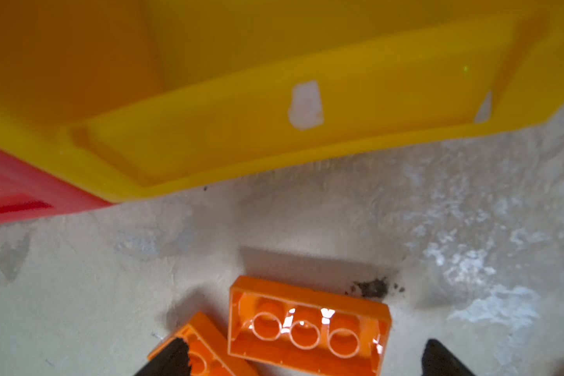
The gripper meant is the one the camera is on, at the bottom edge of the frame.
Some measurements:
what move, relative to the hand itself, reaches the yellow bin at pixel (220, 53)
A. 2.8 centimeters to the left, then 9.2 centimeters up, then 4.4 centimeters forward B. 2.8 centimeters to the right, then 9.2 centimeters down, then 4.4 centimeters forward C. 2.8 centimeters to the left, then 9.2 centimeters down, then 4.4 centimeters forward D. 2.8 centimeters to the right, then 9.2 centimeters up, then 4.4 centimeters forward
A
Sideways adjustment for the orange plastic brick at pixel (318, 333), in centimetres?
0.7 centimeters to the right
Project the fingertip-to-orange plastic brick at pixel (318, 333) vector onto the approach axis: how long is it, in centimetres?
1.3 centimeters
